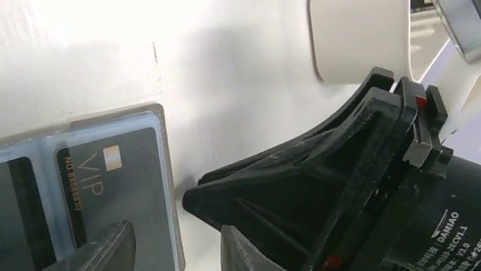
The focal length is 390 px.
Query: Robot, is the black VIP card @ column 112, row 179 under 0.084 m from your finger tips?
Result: yep
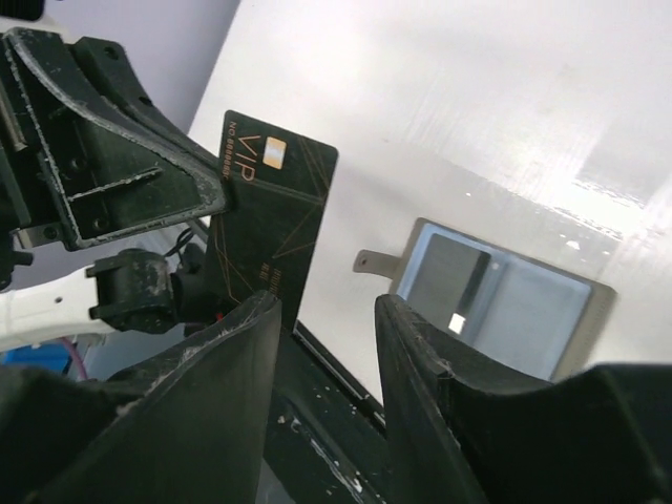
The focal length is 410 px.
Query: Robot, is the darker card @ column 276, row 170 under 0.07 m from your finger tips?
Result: yep
